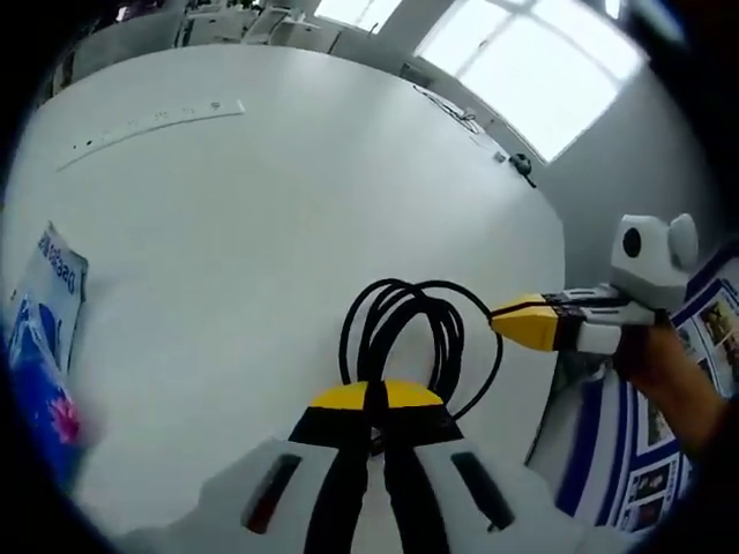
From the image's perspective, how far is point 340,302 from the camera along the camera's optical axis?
7.16 inches

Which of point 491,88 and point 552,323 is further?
point 491,88

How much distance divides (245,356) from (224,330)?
21 millimetres

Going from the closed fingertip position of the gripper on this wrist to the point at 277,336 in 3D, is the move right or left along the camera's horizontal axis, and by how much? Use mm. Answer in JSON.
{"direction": "left", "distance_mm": 61}

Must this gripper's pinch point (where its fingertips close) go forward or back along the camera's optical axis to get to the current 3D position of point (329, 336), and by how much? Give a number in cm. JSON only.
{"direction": "forward", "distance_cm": 4.0}

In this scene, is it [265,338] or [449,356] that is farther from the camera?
[449,356]

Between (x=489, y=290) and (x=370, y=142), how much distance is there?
282 millimetres

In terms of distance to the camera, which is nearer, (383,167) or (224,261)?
(224,261)

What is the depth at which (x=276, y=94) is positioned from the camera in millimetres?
305

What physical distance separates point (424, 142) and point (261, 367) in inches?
20.45

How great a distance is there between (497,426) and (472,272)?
0.19 meters

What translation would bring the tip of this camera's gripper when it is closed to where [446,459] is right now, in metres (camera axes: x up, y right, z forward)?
(-0.008, 0.025, -0.067)

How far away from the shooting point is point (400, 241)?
0.25 m

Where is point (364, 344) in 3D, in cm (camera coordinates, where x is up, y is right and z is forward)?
(-4.2, -0.7, 14.2)

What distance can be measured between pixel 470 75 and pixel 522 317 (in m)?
2.48

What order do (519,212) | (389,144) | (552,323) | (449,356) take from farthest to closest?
(519,212) > (389,144) > (449,356) > (552,323)

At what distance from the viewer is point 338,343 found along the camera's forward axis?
0.17m

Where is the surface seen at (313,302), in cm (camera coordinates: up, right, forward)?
(-2.1, -4.5, 17.1)

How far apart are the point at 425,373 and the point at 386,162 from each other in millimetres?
288

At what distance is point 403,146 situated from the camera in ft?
1.32

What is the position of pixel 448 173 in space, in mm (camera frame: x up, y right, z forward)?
(198, 142, 435)

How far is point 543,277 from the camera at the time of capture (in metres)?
0.45

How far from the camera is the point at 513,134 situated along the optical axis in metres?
1.56

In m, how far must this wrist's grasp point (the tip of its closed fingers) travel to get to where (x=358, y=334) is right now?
0.05

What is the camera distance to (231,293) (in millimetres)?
142

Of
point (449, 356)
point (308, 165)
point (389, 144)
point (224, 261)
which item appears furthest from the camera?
point (389, 144)

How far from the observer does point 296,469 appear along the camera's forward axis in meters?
0.05
